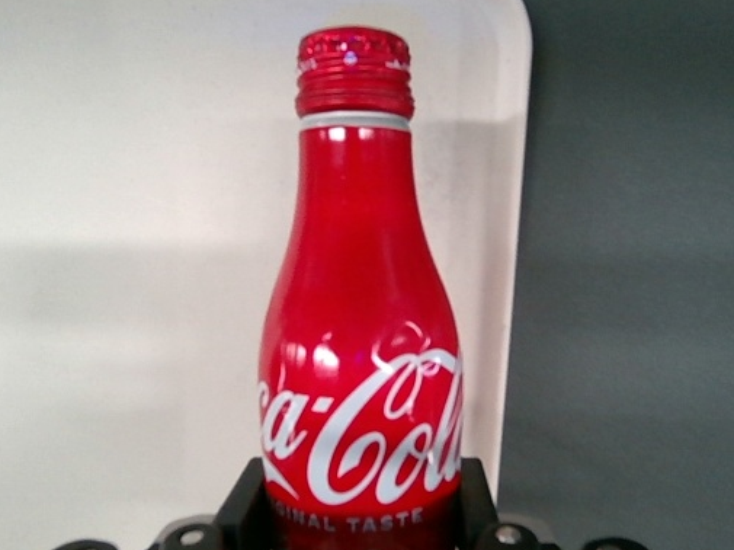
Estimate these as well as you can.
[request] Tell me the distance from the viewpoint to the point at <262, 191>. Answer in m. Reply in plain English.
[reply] From where the picture was taken, the point at <262, 191> is about 0.224 m away.
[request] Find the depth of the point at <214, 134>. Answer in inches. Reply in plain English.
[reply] The camera sees the point at <214, 134> at a depth of 8.8 in.
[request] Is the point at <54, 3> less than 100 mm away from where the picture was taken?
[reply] No
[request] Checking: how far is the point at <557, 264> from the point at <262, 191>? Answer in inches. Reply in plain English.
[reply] distance from the point at <557, 264> to the point at <262, 191> is roughly 4.7 in
